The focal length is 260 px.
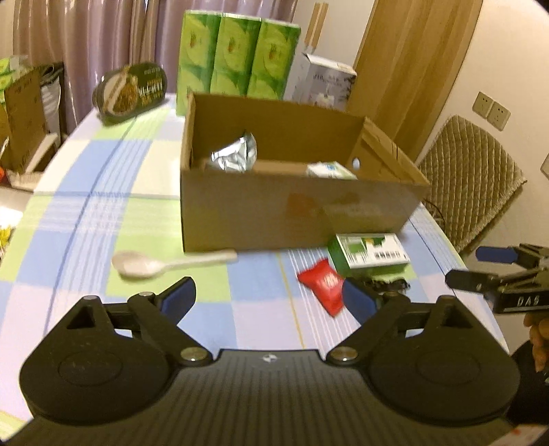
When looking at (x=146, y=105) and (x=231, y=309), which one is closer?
(x=231, y=309)

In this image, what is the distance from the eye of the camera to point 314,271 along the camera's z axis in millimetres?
305

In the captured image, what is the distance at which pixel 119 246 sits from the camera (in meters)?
0.285

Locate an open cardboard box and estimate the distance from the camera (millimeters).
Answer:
(294, 202), 277 millimeters

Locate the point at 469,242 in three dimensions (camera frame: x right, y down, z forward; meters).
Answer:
(0.707, 0.084, 0.696)

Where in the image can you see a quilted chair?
(470, 172)

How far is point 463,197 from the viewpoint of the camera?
739 millimetres

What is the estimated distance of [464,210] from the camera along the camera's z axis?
73.5 centimetres

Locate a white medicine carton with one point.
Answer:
(329, 169)

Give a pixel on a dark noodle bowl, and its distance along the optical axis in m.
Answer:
(132, 90), 0.479 m

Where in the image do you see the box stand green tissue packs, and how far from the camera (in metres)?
[236,58], 0.467 metres

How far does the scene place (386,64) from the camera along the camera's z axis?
0.692 meters

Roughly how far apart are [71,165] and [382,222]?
54.4cm

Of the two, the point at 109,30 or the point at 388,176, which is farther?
the point at 109,30

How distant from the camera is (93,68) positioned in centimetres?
105.3

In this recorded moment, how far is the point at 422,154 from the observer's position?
0.988 m

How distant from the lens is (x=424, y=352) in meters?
0.053

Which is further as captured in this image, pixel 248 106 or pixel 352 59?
pixel 352 59

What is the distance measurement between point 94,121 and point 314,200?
553 mm

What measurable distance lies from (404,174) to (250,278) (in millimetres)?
286

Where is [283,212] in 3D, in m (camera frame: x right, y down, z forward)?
(0.016, -0.006, 0.286)

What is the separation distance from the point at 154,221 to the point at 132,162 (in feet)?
0.520

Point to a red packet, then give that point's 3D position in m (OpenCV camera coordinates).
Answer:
[324, 285], at (0.065, 0.080, 0.292)
